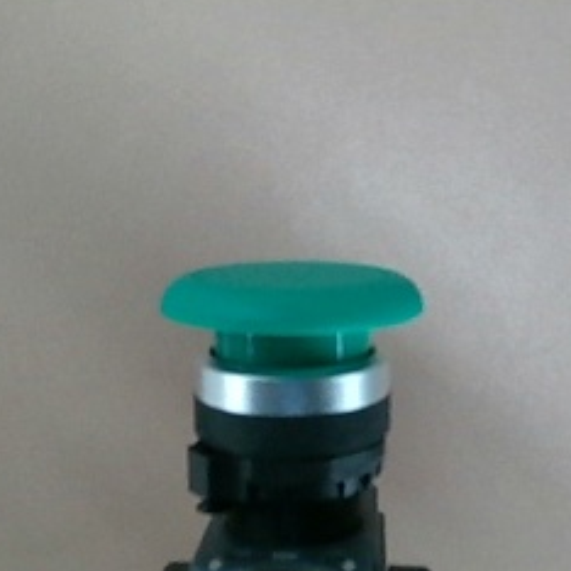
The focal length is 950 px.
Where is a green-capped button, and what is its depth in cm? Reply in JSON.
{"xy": [286, 316], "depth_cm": 13.3}
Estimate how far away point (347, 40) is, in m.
0.343
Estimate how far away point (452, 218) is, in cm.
34.6
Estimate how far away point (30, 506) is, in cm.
35.3
